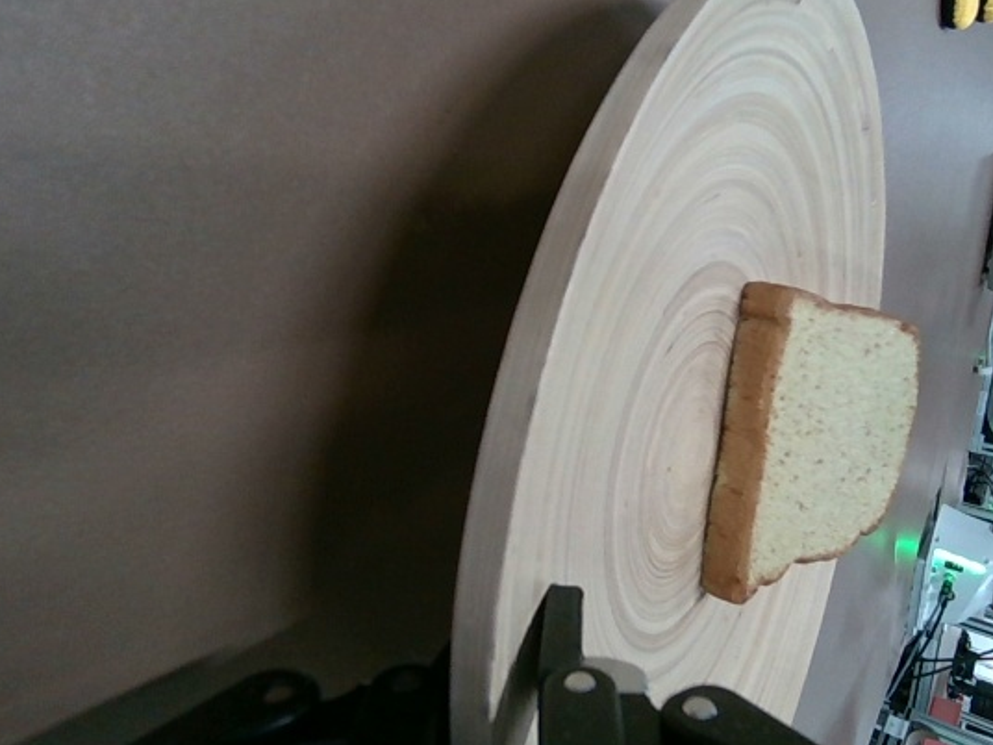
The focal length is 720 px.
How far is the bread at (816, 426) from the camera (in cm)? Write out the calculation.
Physical span ≈ 10.3 cm
Endpoints: (796, 561), (835, 304)
Span in the image = √((835 − 796)² + (561 − 304)²) = 260 px
Distance from the camera = focal length × physical span ÷ span in the image = 720 × 10.3 ÷ 260 = 28.5 cm
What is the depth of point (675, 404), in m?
0.227
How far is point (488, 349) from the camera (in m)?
0.170
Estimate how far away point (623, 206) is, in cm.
16.6
